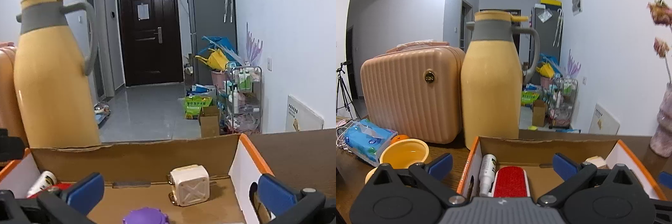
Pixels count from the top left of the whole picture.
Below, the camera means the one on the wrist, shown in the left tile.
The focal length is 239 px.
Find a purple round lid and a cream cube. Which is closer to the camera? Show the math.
Purple round lid: at (145, 222), depth ≈ 24.3 cm
Cream cube: at (190, 189), depth ≈ 28.5 cm
Depths: 24.3 < 28.5
Closer to the camera: purple round lid
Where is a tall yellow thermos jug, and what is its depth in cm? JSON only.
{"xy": [52, 79], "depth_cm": 33.5}
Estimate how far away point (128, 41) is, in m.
4.442
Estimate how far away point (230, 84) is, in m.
2.072
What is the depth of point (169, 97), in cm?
383.3
